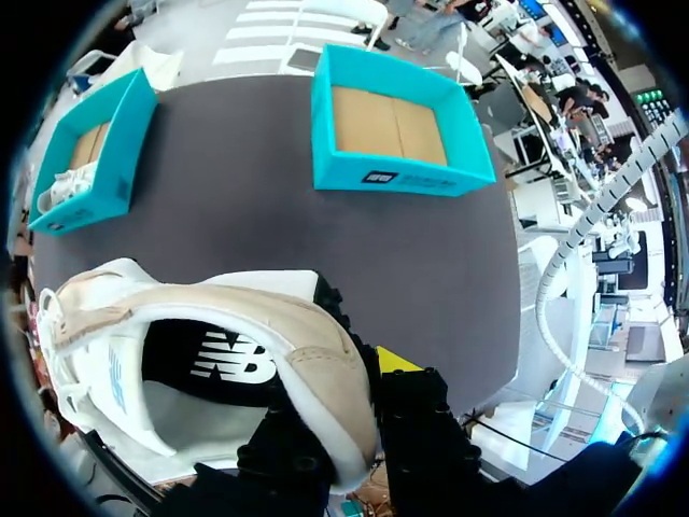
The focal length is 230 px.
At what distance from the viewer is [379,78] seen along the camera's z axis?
16.16 inches

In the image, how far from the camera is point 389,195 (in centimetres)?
47.2

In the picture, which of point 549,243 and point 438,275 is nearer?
point 438,275

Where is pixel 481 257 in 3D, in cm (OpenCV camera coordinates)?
(34.1, -2.0, 57.2)

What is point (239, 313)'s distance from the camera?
6.9cm

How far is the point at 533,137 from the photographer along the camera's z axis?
6.359ft

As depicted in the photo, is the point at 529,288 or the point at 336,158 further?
the point at 529,288

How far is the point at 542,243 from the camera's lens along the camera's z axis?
82.7 centimetres

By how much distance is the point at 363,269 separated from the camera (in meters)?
0.442

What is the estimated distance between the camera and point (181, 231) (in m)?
0.316

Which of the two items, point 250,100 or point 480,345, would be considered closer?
point 250,100

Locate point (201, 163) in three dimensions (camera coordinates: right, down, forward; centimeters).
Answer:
(-30.8, -19.8, 33.0)

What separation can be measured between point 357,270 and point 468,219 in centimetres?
35.2

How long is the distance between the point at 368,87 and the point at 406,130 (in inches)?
6.02

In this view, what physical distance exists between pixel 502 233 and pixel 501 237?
17mm

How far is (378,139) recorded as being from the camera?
46.5 centimetres

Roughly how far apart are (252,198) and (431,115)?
0.536 meters
